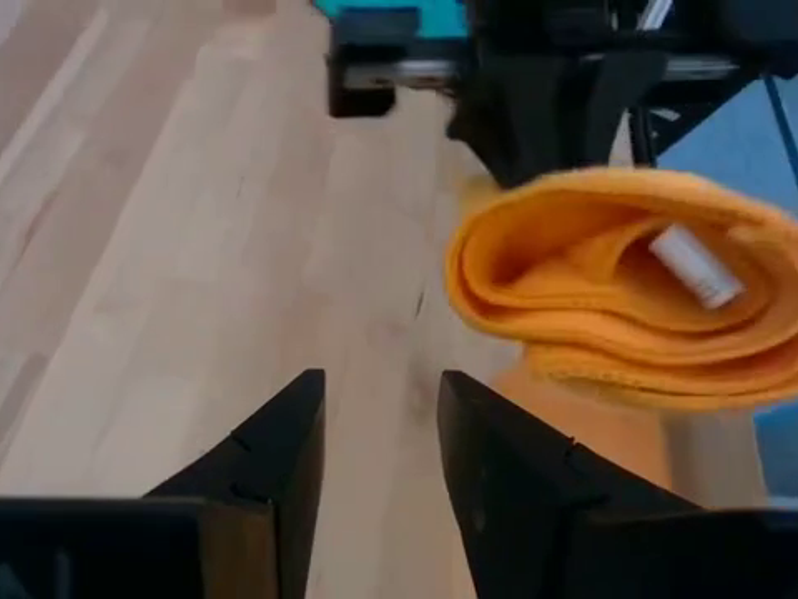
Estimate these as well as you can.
Q1. To hold on to the orange cloth at x=559, y=283 for as long as possible while panning, which way should the camera go, left or right?
A1. right

Q2. Which side of the image, left or right, is farther from the orange cloth at x=559, y=283?
A2. left

